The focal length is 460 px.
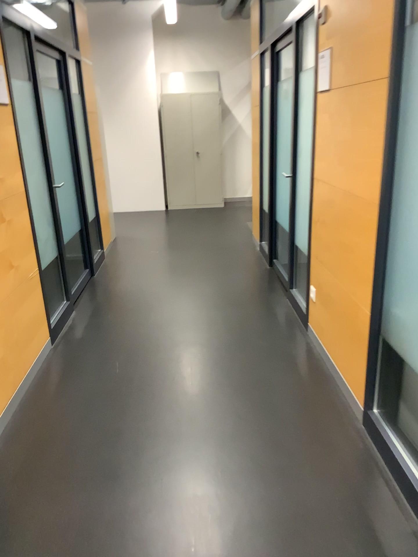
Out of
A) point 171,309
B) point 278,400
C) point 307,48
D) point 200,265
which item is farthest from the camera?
point 200,265

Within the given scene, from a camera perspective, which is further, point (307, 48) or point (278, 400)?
point (307, 48)

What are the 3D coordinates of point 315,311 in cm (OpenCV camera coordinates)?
(70, 25, 302)

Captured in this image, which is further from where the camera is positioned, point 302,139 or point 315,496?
point 302,139

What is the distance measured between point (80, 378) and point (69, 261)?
145 cm

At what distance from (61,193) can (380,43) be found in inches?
102

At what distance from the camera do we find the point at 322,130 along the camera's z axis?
265 centimetres

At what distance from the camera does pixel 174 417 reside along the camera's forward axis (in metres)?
2.38

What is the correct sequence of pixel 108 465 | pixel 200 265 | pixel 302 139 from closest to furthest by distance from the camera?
pixel 108 465 < pixel 302 139 < pixel 200 265

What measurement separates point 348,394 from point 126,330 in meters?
1.67

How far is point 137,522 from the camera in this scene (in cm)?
176

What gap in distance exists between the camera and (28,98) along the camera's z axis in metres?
2.93

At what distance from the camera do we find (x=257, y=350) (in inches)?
120

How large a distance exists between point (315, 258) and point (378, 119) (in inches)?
46.4

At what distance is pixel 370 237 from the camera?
2.06 metres

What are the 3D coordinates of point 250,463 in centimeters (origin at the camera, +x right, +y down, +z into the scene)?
(19, 85, 205)

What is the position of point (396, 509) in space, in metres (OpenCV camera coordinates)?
(0.72, 0.91, 1.77)

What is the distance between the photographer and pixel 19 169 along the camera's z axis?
8.91 feet

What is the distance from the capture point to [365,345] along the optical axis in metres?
2.17

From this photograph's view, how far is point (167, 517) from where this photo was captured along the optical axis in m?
1.77

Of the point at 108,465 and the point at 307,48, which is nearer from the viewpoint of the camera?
the point at 108,465

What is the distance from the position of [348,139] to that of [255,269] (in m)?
2.50

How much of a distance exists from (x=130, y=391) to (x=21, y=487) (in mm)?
787
